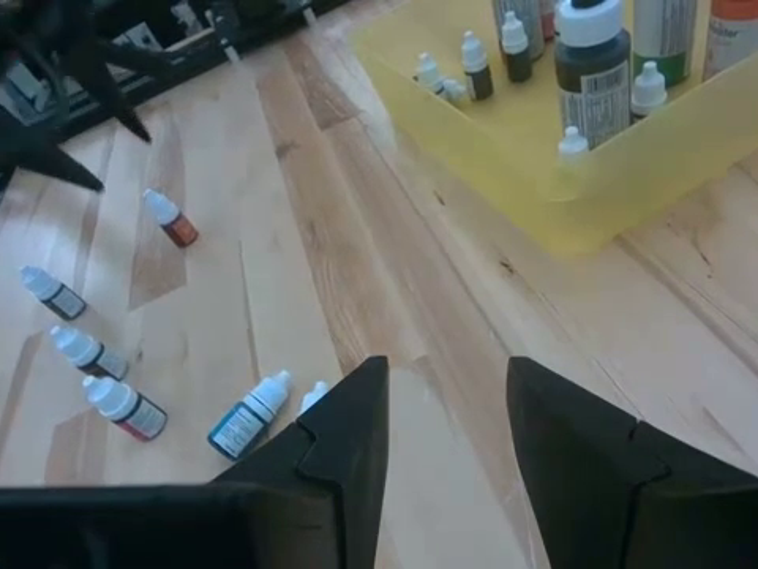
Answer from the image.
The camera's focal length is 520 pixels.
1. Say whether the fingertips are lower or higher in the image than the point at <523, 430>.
Higher.
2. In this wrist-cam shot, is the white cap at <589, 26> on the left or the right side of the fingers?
Right.
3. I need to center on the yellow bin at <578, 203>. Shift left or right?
Right.
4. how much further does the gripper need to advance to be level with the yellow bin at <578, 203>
13.3 centimetres.
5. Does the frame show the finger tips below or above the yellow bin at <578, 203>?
Below.
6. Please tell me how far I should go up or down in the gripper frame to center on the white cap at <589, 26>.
Up: 8.6 centimetres.
